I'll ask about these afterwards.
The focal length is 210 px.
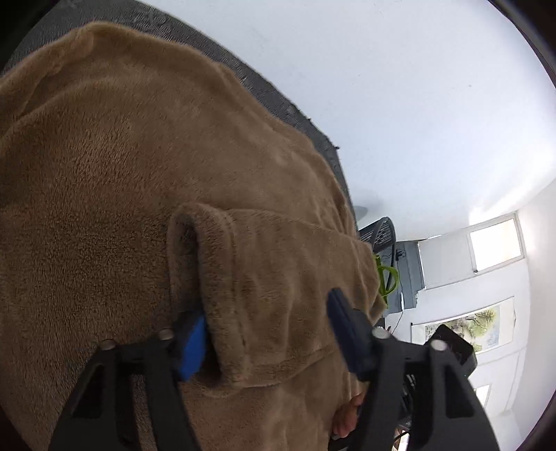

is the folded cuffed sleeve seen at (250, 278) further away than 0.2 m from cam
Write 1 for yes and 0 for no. 0
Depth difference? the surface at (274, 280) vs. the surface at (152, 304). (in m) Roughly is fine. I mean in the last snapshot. 0.05 m
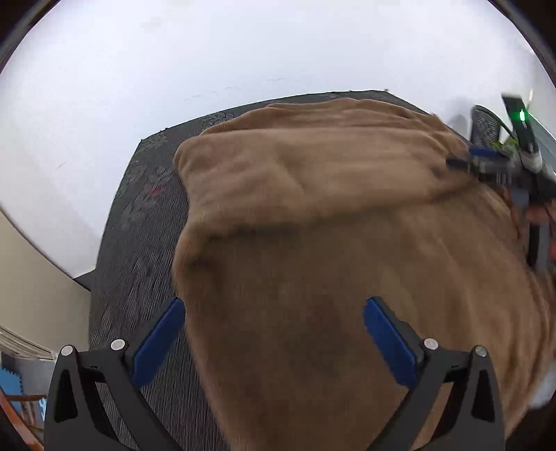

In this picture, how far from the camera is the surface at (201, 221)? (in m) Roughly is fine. 0.18 m
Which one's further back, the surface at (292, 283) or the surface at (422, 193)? the surface at (422, 193)
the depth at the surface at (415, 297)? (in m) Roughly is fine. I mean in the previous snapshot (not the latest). 2.43 m
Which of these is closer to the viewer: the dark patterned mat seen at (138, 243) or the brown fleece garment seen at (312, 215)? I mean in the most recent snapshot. the brown fleece garment
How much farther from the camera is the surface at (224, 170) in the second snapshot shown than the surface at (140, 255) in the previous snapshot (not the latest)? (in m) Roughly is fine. 0.13 m
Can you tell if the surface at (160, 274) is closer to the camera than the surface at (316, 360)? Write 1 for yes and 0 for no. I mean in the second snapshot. 0
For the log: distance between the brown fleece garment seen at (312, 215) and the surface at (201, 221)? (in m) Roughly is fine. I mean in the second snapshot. 0.10 m
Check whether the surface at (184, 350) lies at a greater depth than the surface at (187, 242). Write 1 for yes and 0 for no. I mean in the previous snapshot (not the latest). 0
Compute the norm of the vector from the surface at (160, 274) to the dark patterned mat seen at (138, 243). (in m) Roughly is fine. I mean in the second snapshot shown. 0.06 m
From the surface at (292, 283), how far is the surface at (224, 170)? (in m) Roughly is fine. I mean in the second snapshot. 0.14 m
